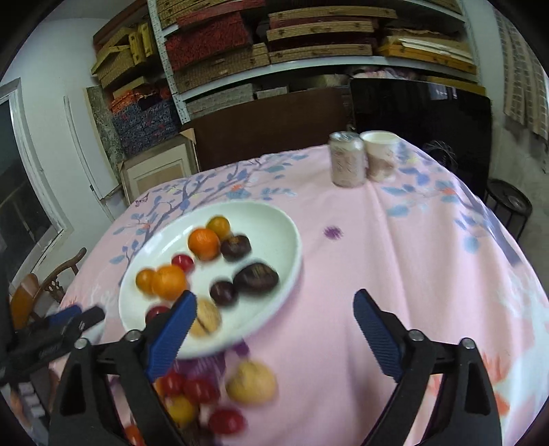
Query: Measuring in pixels up from the bottom edge of the photo, is the dark purple fruit at (x=237, y=246) at a greater height than the drink can at (x=347, y=154)?
Result: no
Query: In this frame rotated by 180 degrees, is the drink can at (x=347, y=154) to the left or right of the dark purple fruit at (x=237, y=246)?
Result: left
Query: If this photo is mirrored horizontally, which side of the drink can at (x=347, y=154) will the dark purple fruit at (x=237, y=246) be on, right or left?
Result: right
